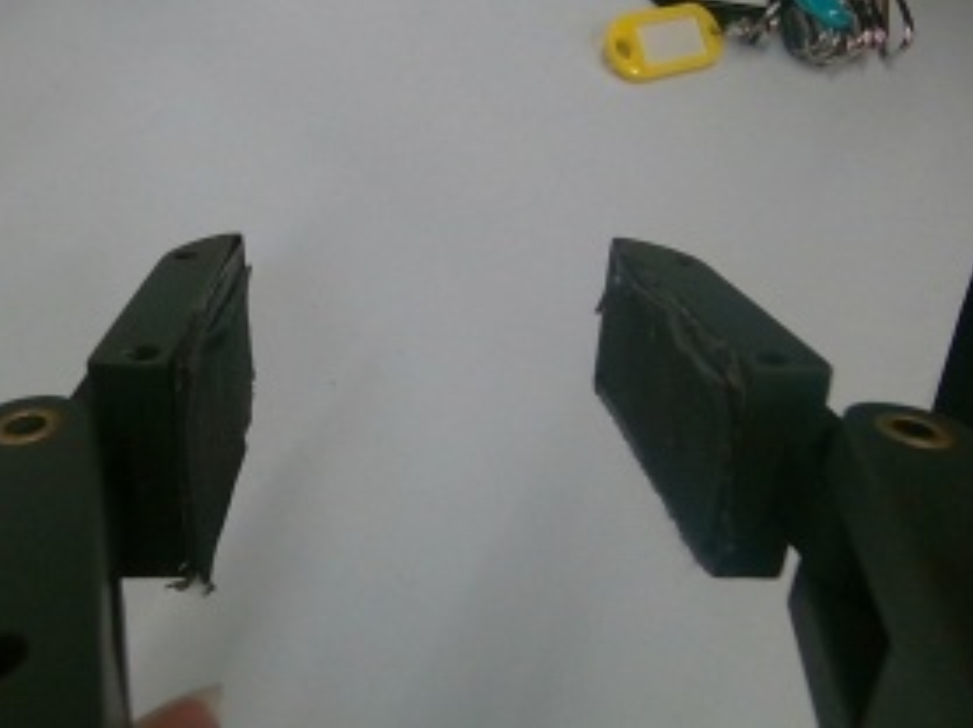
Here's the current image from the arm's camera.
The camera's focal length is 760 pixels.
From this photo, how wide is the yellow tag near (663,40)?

22 mm

